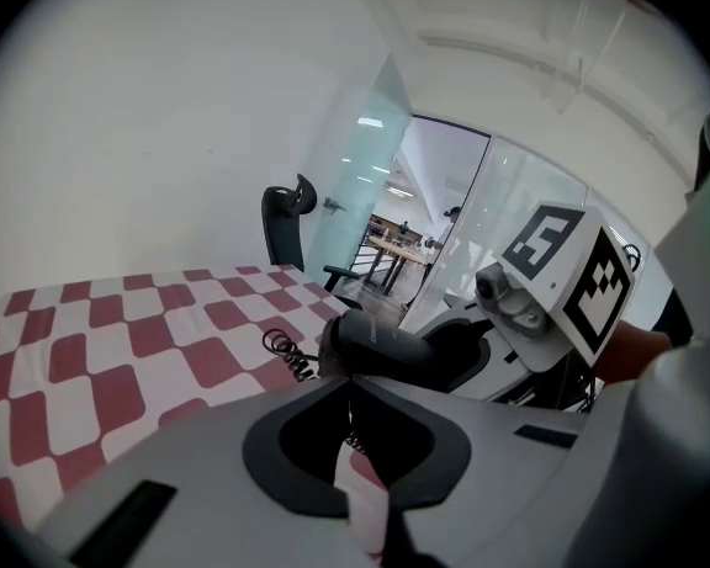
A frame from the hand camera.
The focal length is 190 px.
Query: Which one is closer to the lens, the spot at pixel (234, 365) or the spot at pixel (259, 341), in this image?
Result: spot at pixel (234, 365)
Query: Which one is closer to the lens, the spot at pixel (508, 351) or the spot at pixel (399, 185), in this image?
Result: spot at pixel (508, 351)
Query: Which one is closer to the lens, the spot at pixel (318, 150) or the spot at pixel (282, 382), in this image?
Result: spot at pixel (282, 382)
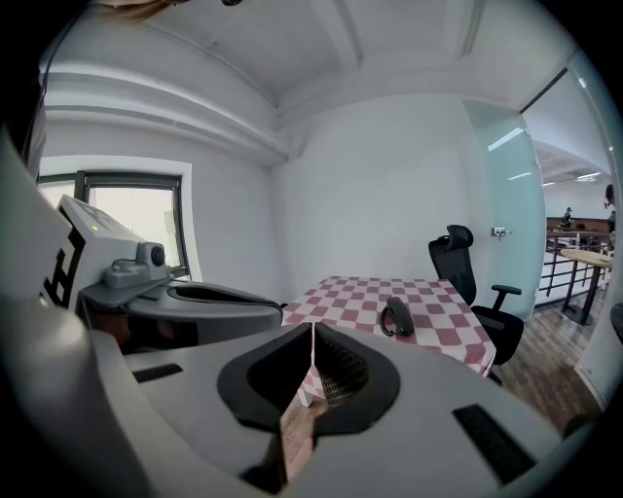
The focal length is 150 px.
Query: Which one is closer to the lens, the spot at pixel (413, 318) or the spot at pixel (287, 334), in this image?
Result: spot at pixel (287, 334)
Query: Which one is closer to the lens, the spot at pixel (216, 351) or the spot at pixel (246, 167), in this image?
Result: spot at pixel (216, 351)
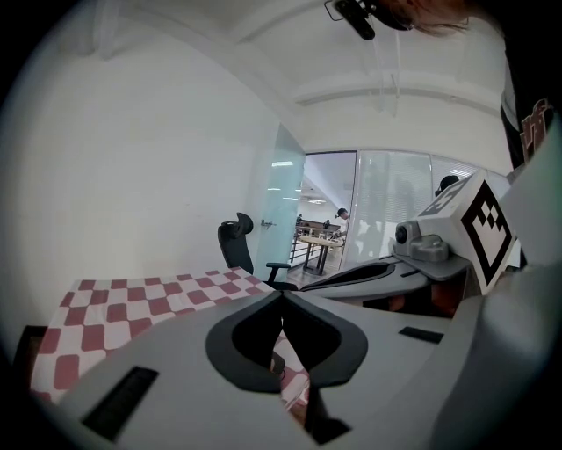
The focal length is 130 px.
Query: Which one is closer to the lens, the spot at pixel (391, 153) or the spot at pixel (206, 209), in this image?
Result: spot at pixel (206, 209)
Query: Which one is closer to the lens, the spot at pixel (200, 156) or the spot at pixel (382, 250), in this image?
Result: spot at pixel (200, 156)
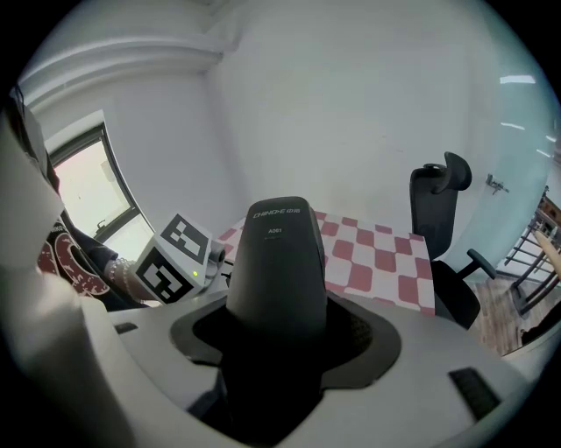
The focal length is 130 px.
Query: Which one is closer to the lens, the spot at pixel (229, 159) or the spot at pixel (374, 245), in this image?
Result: spot at pixel (374, 245)
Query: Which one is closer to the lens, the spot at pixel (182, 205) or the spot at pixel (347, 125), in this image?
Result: spot at pixel (347, 125)
